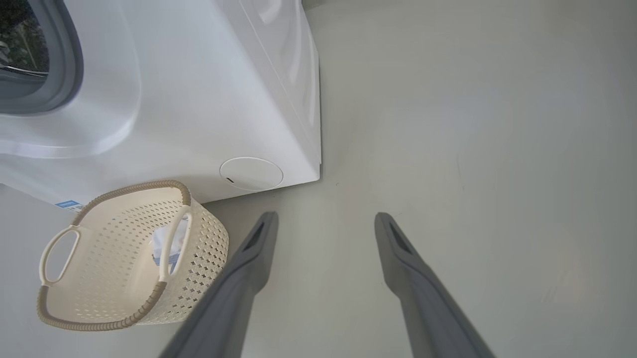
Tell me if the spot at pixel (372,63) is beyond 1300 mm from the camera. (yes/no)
no

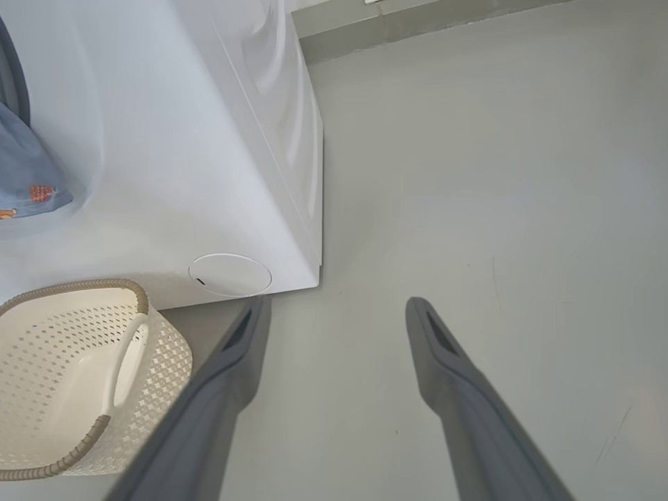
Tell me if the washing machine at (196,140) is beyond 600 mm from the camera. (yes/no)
no

